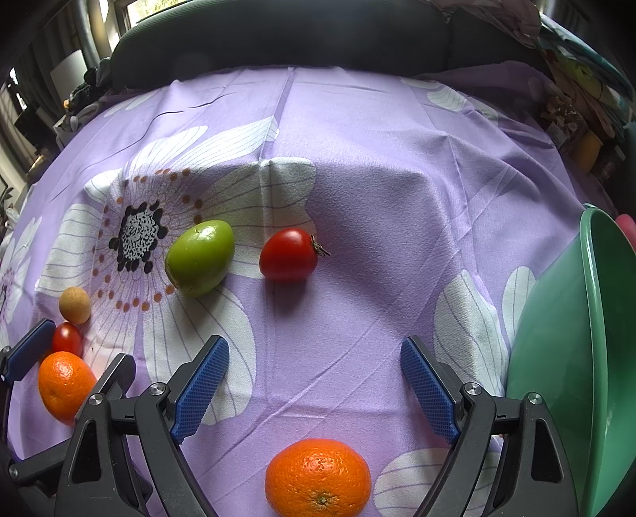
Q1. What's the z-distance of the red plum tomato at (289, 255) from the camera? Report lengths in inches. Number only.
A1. 4.6

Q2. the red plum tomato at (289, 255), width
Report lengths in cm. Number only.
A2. 3.2

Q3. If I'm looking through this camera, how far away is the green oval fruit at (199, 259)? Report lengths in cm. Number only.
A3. 10.9

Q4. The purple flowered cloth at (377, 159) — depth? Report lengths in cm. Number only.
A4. 13.8

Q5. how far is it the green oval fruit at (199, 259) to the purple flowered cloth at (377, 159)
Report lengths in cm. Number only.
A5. 11.7

